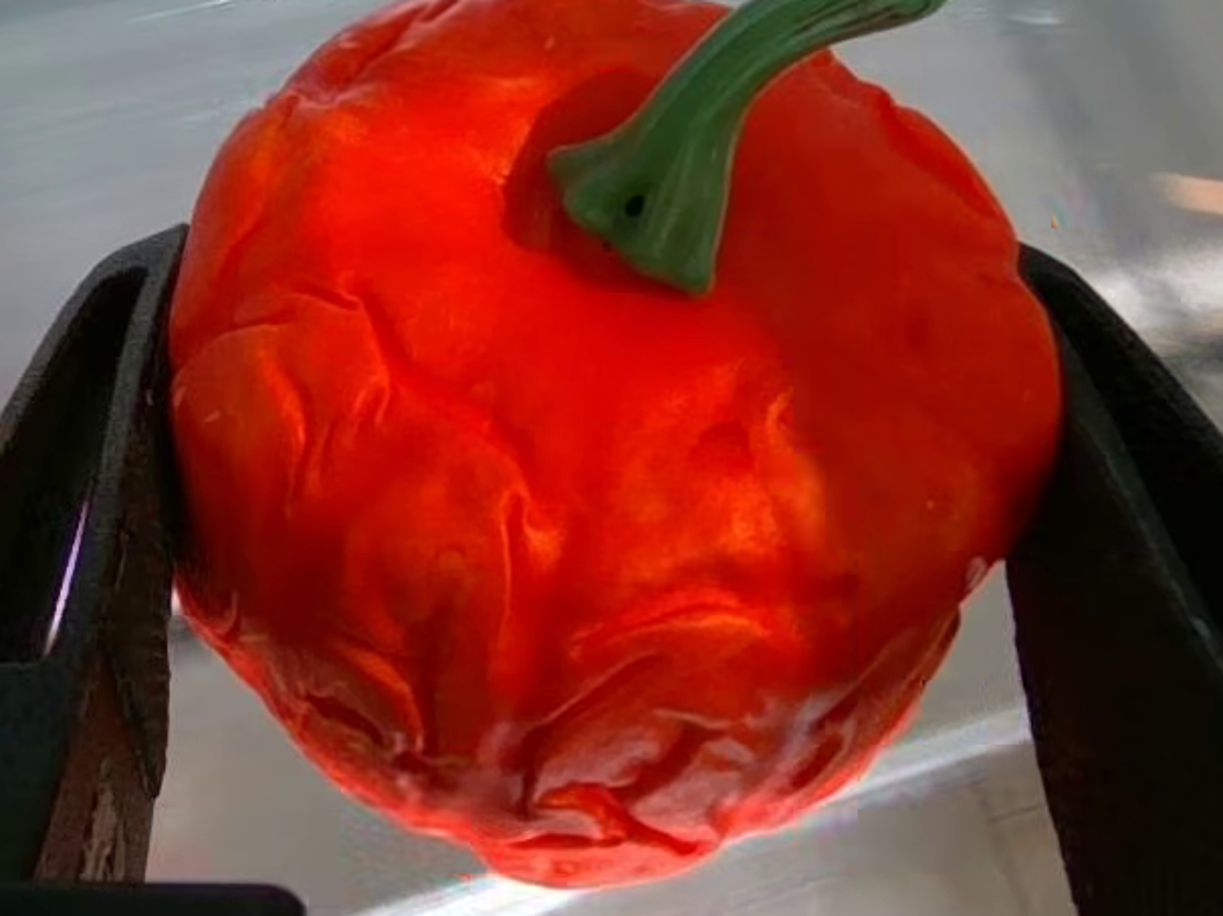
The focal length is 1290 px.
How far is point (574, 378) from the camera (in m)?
0.082
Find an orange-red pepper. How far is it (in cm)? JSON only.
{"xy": [618, 392], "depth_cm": 8.2}
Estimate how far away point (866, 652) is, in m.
0.083
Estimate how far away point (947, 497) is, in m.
0.085
